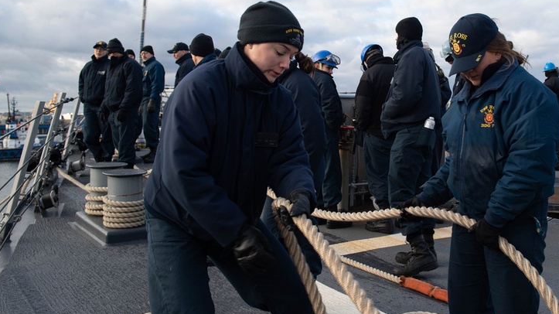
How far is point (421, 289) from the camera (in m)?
4.070
